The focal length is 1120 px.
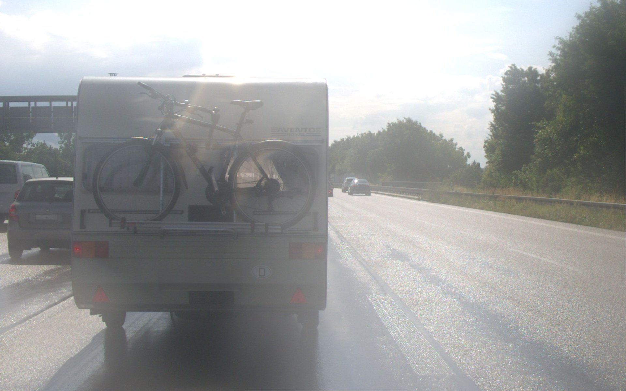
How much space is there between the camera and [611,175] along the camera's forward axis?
2104 inches

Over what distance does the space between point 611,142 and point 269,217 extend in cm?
4537

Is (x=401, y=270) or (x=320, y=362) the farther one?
(x=401, y=270)

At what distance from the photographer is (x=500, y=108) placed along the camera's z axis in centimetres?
7196

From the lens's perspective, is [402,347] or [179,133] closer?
[179,133]

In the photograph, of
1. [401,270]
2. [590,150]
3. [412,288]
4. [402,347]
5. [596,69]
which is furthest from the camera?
[590,150]

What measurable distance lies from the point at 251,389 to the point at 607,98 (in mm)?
39506

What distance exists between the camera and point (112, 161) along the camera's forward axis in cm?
899

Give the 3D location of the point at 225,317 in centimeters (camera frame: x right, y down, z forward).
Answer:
(-73, 107, 957)

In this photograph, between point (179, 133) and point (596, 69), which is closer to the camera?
point (179, 133)

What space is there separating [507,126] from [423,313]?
6204 cm

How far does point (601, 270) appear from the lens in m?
18.5

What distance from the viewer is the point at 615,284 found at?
16334mm

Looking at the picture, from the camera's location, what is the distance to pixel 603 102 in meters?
46.3

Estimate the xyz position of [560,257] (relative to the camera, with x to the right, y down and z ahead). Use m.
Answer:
(4.78, 1.26, 21.39)

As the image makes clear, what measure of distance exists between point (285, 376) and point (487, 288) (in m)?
6.73

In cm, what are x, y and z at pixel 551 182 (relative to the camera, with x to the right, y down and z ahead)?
(1203, -45, 5584)

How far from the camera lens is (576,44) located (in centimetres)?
4922

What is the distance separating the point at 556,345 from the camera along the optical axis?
10.3m

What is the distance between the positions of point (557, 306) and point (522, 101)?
191 ft

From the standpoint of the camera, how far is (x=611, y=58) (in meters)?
46.3

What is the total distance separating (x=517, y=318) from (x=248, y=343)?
3.61 metres

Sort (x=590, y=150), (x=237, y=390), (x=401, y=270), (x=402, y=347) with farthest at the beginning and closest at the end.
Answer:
(x=590, y=150), (x=401, y=270), (x=402, y=347), (x=237, y=390)
